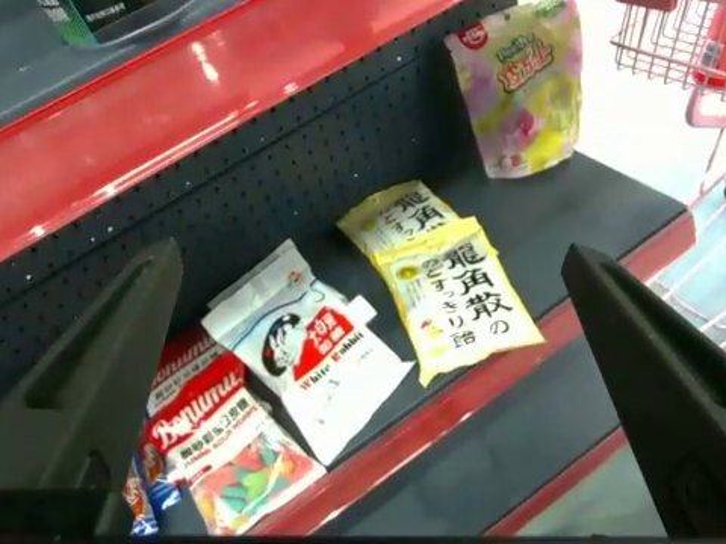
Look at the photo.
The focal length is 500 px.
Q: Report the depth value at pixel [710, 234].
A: It's roughly 1193 mm from the lens.
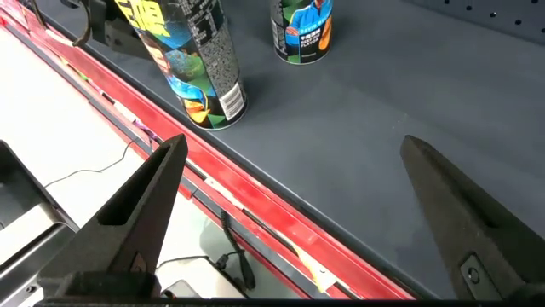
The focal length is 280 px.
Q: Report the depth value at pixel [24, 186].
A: It's roughly 464 mm from the lens.
